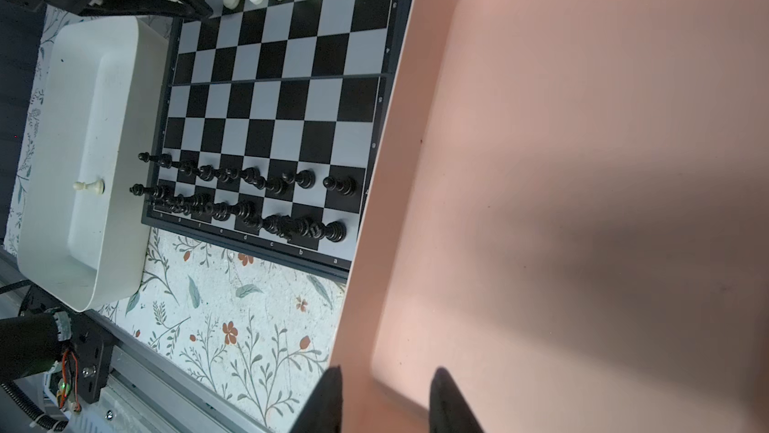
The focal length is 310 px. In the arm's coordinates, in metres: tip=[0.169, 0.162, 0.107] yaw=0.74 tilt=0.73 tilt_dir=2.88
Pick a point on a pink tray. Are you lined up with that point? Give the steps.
Pink tray: pixel (599, 255)
Going straight down, the gripper lands at: (455, 322)
Gap right in the picture ≈ 0.073 m
Gap up in the picture ≈ 0.036 m
Picture right, in the arm's axes = (cos(yaw), sin(yaw)) = (cos(0.74), sin(0.74)) = (0.738, 0.674)
Picture up, in the arm's axes = (-sin(yaw), cos(yaw)) = (-0.674, 0.738)
Move = gap right · picture right + gap up · picture up = 0.073 · (0.738, 0.674) + 0.036 · (-0.674, 0.738) = (0.030, 0.076) m
Target = tip + move = (0.169, 0.162) + (0.030, 0.076) = (0.199, 0.238) m
Length of the move = √(0.030² + 0.076²) = 0.082 m
Lined up (within 0.02 m)? 0.082 ≥ 0.02, so no
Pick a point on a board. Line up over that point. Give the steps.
Board: pixel (278, 78)
Going straight down, the gripper lands at: (455, 322)
Gap right in the picture ≈ -0.120 m
Gap up in the picture ≈ 0.159 m
Picture right, in the arm's axes = (cos(yaw), sin(yaw)) = (cos(0.74), sin(0.74)) = (0.738, 0.674)
Picture up, in the arm's axes = (-sin(yaw), cos(yaw)) = (-0.674, 0.738)
Move = gap right · picture right + gap up · picture up = -0.120 · (0.738, 0.674) + 0.159 · (-0.674, 0.738) = (-0.196, 0.036) m
Target = tip + move = (0.169, 0.162) + (-0.196, 0.036) = (-0.027, 0.198) m
Length of the move = √((-0.196)² + 0.036²) = 0.199 m
Lined up to begin with (within 0.02 m)? 0.199 ≥ 0.02, so no
